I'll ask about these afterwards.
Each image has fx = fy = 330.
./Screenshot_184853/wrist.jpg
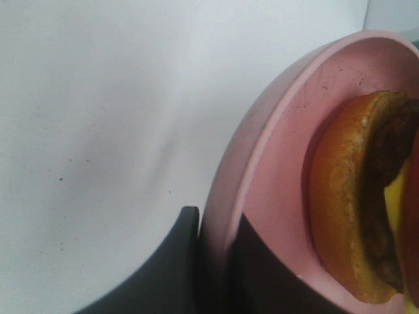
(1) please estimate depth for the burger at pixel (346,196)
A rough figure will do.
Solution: 14 cm
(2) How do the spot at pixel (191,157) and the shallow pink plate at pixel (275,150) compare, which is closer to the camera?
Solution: the shallow pink plate at pixel (275,150)
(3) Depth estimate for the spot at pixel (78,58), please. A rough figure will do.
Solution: 21 cm
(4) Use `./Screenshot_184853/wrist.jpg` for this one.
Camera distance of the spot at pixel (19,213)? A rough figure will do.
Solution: 19 cm
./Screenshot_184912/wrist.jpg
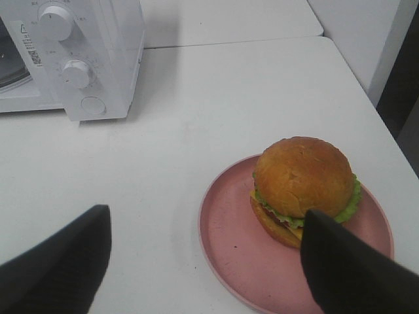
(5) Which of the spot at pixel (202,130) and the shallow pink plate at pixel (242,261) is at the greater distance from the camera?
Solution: the spot at pixel (202,130)
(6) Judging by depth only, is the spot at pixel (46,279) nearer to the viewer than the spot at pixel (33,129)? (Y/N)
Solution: Y
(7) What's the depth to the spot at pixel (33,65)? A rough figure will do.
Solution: 45 cm
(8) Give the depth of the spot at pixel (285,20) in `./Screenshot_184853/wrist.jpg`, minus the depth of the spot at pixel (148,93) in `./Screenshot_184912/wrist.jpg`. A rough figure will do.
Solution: -25 cm
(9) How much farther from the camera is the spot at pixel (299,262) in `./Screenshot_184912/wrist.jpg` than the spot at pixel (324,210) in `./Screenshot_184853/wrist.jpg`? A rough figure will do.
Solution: 21 cm
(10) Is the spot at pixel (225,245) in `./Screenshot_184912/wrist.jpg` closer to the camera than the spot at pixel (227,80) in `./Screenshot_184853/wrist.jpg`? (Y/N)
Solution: N
